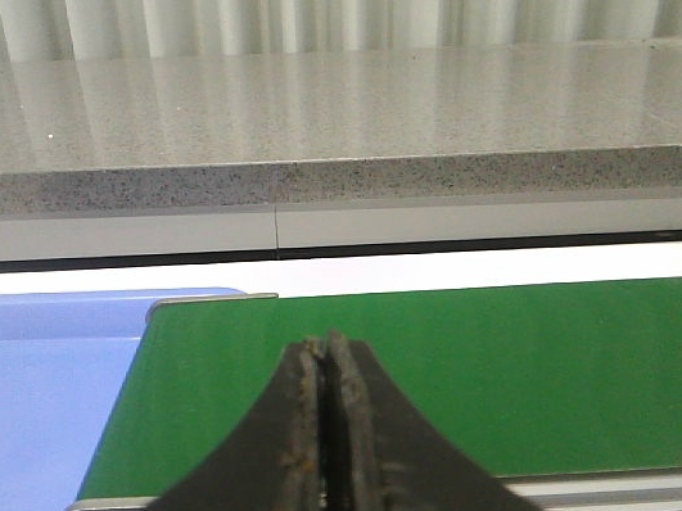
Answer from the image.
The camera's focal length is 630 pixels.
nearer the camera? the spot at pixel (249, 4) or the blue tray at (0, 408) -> the blue tray at (0, 408)
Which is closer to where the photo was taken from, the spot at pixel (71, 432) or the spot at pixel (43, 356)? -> the spot at pixel (71, 432)
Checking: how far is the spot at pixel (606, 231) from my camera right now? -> roughly 0.595 meters
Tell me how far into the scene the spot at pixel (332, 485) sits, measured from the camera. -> roughly 0.098 meters
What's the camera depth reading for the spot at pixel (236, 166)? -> roughly 0.538 meters
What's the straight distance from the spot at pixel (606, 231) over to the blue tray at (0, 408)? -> roughly 0.516 meters
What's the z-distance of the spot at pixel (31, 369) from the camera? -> roughly 0.437 meters
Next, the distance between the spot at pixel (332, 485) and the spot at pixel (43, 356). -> roughly 0.411 meters
